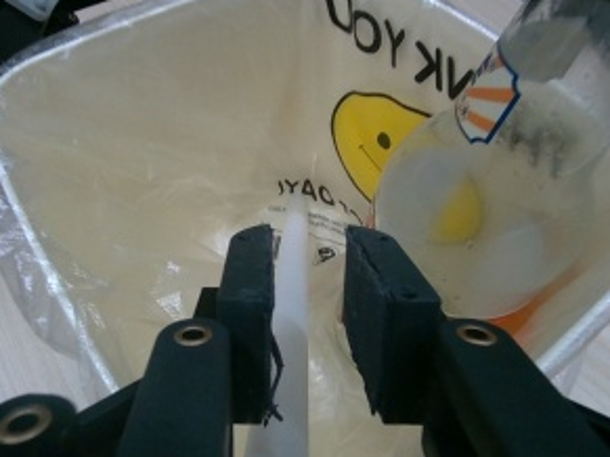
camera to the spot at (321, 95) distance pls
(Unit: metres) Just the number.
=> 0.229
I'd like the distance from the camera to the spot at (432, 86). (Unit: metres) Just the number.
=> 0.187
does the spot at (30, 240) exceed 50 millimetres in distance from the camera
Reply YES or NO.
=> YES.
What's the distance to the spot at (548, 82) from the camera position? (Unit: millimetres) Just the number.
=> 99
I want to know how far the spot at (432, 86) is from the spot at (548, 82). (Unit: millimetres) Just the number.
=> 92
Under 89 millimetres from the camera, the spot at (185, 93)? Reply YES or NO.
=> NO.
